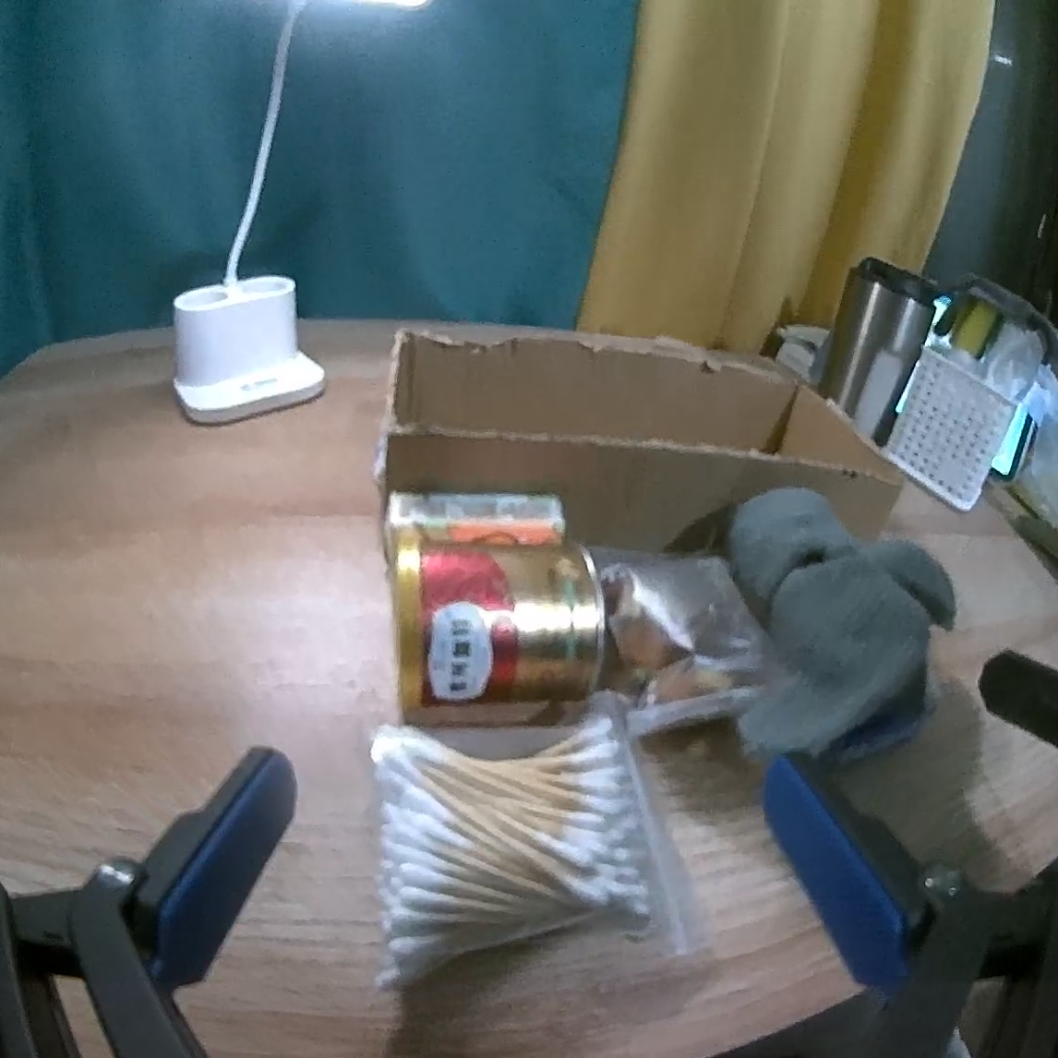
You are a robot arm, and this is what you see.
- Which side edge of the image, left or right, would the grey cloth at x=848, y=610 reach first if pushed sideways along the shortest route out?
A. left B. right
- B
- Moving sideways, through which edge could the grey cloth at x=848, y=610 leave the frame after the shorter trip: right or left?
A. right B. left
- A
